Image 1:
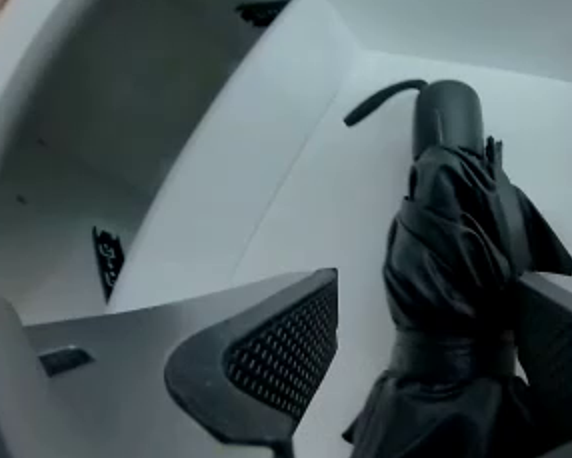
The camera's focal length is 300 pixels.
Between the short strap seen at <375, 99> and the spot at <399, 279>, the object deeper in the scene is the short strap seen at <375, 99>.
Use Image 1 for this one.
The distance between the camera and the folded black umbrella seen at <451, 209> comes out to 9.7 cm.
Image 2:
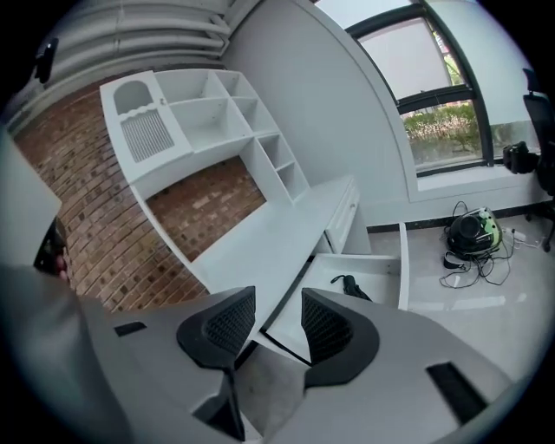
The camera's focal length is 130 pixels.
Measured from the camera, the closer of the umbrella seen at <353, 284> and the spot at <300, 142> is the umbrella seen at <353, 284>.
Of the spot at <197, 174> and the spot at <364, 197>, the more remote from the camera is the spot at <364, 197>.
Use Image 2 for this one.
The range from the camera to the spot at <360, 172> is 95.2 cm.
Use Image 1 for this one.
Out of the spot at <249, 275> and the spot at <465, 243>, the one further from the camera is the spot at <249, 275>.
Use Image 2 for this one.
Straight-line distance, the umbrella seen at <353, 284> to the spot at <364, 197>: 97.5 cm.
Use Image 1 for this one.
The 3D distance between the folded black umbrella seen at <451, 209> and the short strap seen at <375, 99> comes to 14.2 cm.
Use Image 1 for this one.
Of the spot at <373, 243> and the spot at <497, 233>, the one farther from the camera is the spot at <373, 243>.
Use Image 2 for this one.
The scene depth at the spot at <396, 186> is 83.2 cm.
